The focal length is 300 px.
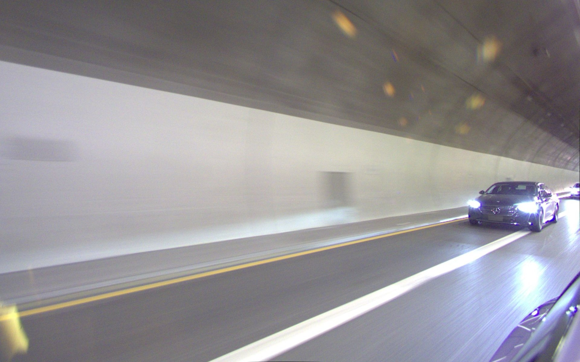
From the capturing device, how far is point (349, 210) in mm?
9546

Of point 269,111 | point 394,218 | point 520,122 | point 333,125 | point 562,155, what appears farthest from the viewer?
point 562,155

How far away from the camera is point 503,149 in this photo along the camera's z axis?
20.0 m

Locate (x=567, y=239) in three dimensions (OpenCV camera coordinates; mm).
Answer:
(7127, 1511, 7596)

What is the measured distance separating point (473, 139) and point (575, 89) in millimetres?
8604

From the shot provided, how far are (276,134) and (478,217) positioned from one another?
707cm

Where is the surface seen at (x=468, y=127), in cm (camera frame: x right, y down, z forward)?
(914, -242, 1504)

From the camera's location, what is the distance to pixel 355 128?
981cm

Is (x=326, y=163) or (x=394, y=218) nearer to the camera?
(x=326, y=163)

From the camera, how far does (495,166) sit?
19853 mm

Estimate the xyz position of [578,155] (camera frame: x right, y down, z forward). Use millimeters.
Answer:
(39877, -2856, 40837)

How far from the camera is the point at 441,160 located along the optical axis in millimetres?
14425

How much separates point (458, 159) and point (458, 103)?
12.3 feet

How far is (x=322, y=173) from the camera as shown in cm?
905

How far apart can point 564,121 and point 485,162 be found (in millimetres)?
11588

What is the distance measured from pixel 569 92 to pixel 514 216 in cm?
1553

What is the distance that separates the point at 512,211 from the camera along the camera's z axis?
29.5 ft

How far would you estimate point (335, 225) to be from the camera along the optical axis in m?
8.76

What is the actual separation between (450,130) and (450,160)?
1703mm

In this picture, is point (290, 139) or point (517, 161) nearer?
point (290, 139)

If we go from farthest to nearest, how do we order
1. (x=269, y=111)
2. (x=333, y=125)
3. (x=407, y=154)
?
(x=407, y=154) → (x=333, y=125) → (x=269, y=111)

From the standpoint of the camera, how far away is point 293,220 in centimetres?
797

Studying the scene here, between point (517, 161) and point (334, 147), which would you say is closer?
point (334, 147)
